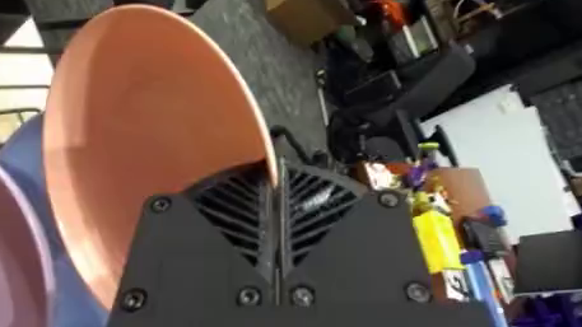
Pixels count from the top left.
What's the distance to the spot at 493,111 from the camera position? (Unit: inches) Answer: 118 inches
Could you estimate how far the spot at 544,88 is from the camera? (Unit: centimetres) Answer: 290 centimetres
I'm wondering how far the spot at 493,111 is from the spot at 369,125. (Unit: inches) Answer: 50 inches
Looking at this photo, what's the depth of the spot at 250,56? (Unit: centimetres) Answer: 267 centimetres
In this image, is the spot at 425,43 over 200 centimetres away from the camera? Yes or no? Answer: yes
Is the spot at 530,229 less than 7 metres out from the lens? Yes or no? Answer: yes
